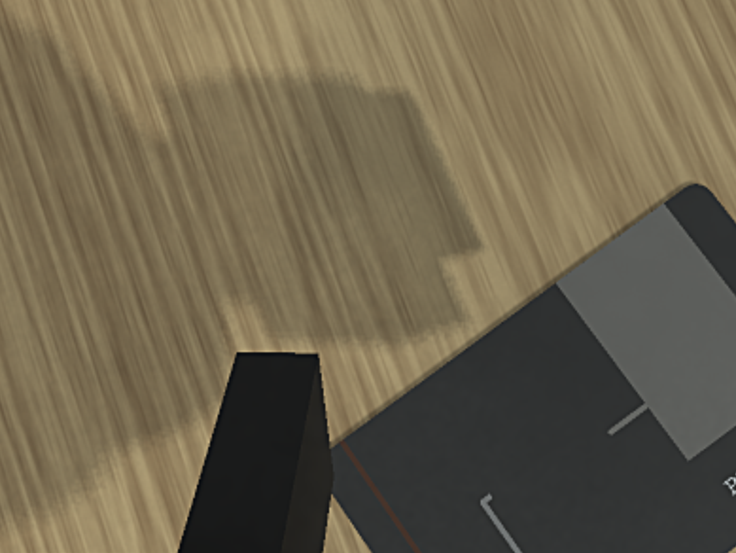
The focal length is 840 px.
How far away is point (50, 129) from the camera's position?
0.165m

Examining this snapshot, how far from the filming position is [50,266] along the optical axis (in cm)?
16.4

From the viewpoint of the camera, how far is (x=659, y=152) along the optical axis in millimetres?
147

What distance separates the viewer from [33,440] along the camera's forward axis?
16.3 cm

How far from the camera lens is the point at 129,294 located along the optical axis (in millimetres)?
161

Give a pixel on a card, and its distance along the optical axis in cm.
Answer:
(579, 445), 14.6 cm

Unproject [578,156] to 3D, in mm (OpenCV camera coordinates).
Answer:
(38, -22, 149)

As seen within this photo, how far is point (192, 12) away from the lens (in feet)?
0.530

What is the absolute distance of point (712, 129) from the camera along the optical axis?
0.478 ft

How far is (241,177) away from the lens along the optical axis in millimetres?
159
